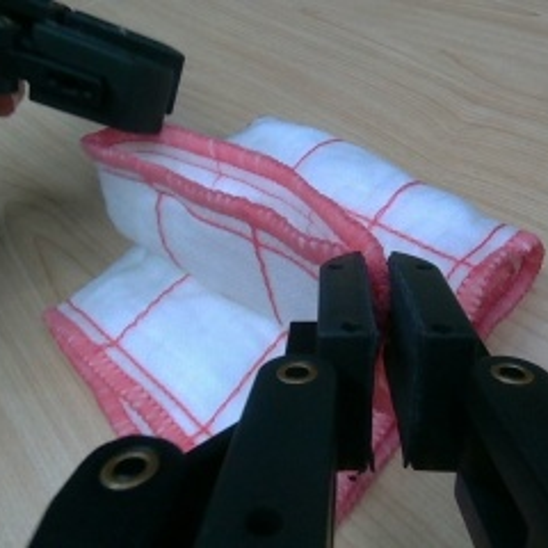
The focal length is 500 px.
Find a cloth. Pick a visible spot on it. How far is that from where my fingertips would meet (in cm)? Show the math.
Where the fingertips would meet: at (365, 302), depth ≈ 11.2 cm
Cloth: at (236, 211), depth ≈ 15.8 cm
Ahead = object depth - fingertip depth = 15.8 - 11.2 = 4.6 cm
Right of the fingertips ≈ -3.7 cm
Down from the fingertips ≈ -2.6 cm
Straight-line distance = √(ahead² + right² + down²) = √(4.6² + (-3.7)² + (-2.6)²) = 6.5 cm
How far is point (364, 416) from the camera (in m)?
0.076
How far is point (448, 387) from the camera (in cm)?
7.7
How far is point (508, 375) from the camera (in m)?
0.073
